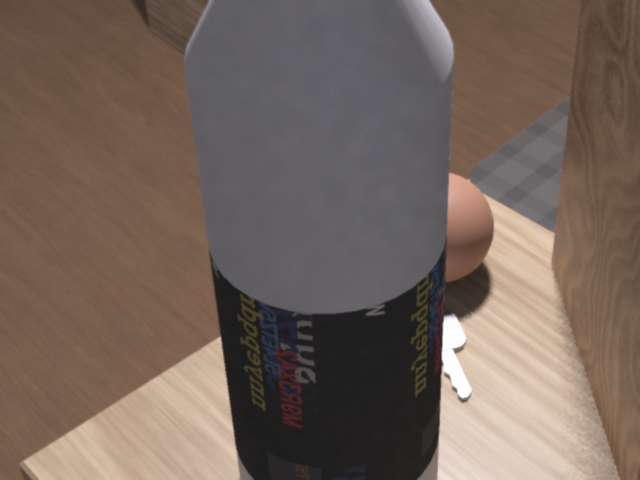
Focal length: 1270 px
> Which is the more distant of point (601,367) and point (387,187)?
Point (601,367)
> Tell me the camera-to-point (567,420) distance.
592 millimeters
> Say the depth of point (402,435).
493 millimeters
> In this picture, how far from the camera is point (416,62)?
389 millimeters
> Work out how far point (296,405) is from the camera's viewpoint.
470 millimeters
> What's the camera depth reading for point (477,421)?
594 millimeters
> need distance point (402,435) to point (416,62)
167 millimeters
